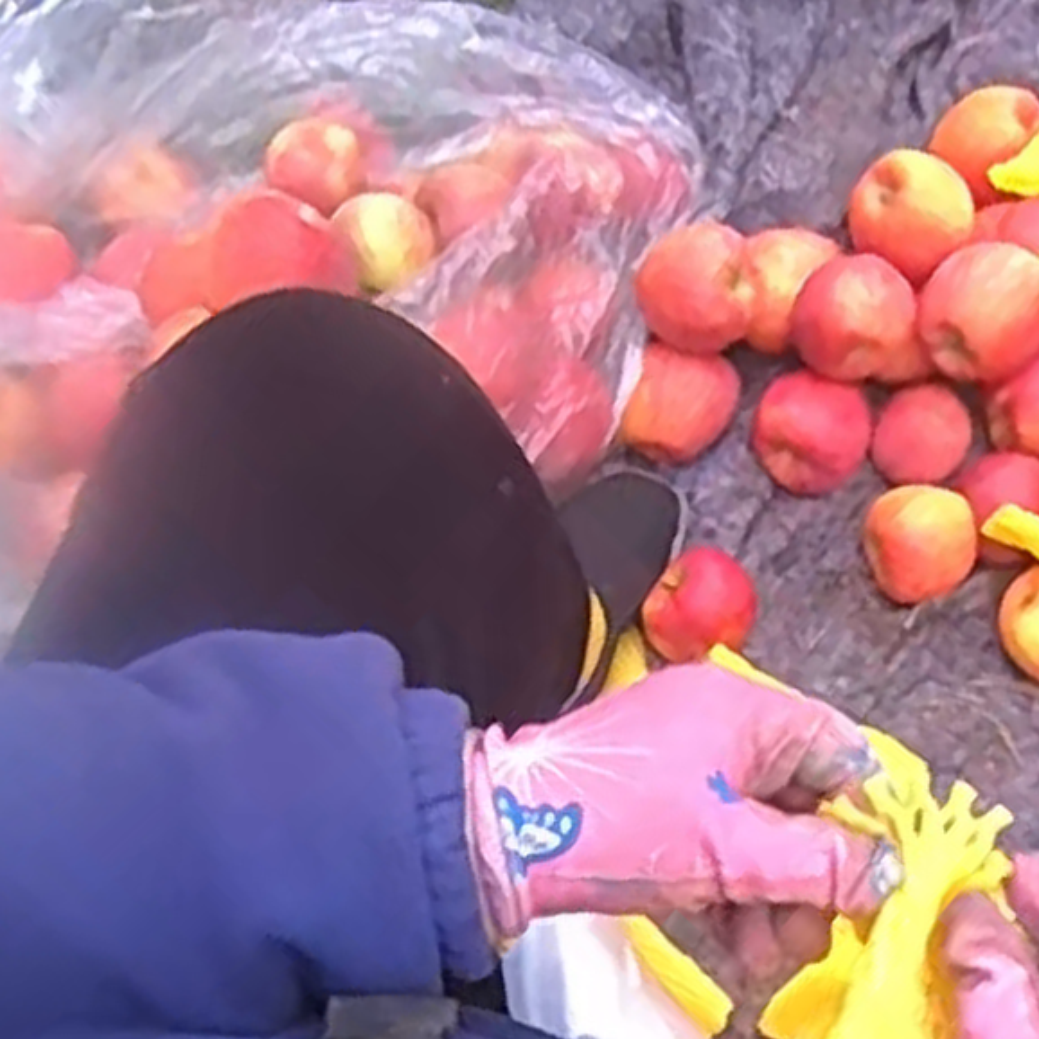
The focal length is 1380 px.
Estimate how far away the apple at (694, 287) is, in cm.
90.7
